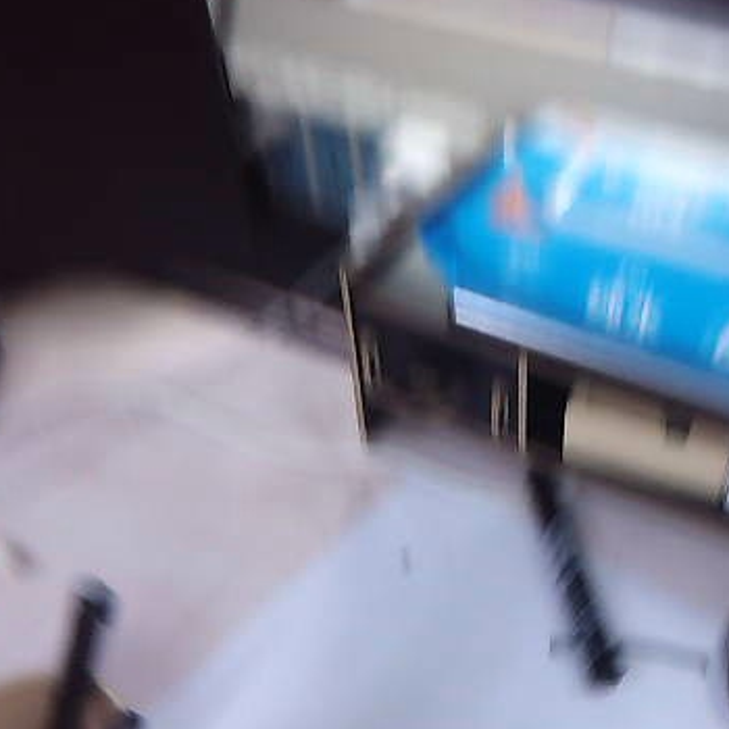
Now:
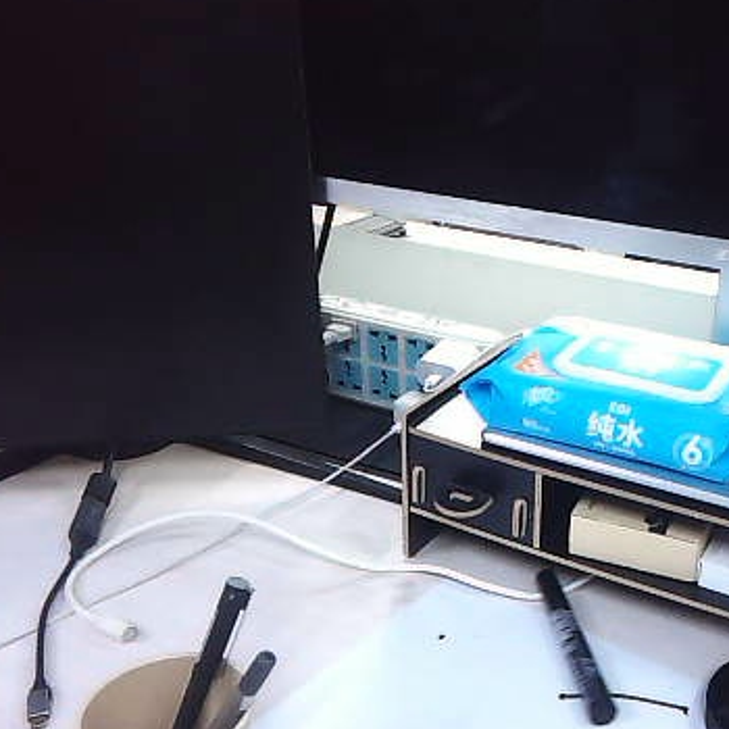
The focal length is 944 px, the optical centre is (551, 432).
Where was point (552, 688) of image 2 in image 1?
[544, 632]
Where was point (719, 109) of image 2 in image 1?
out of view
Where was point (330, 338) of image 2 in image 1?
[263, 136]
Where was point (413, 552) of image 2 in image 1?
[371, 439]
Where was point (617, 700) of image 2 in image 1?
[622, 653]
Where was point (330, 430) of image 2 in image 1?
[261, 260]
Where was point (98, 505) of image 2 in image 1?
out of view
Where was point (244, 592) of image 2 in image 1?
[95, 605]
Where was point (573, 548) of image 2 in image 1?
[568, 453]
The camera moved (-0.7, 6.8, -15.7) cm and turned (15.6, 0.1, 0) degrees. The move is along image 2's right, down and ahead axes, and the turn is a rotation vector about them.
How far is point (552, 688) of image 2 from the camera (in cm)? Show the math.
In image 1: (544, 632)
Lens distortion: small
Corrected for the turn = (544, 632) rotated by (-15.6, -0.1, 0) degrees = (542, 925)
Shift in y = 925 - 688 = 237 px
Pixels from centre = 925 - 432 = 493 px
Depth = (focal length * move down - pixels from centre * move ahead) / shift = (944 * 6.8 - 493 * (-15.7)) / 237 = (6419.2 - (-7740.1)) / 237 = 14159.3 / 237 = 59.7 cm
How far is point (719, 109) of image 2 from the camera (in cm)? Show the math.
In image 1: out of view, so can't triangulate
Depth by eye ≈ 56.5 cm
